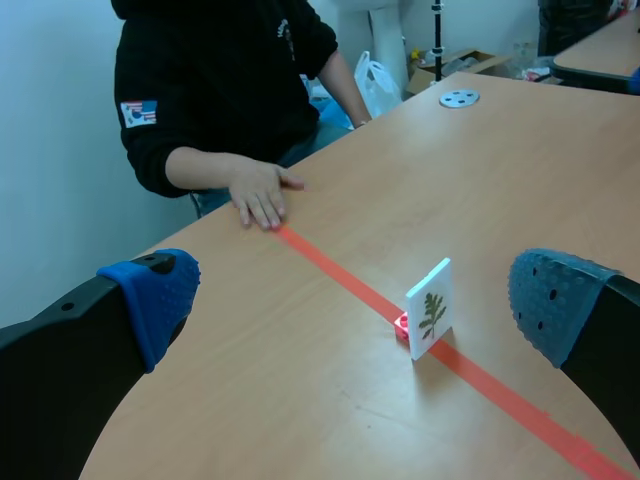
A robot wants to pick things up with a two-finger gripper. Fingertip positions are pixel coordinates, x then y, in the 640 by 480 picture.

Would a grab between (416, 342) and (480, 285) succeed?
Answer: No

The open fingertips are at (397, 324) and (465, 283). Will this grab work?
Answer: Yes

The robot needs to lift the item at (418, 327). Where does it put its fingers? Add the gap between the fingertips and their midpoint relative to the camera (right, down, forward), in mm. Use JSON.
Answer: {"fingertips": [[399, 331], [458, 274]], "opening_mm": 85, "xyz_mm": [97, 48, 356]}

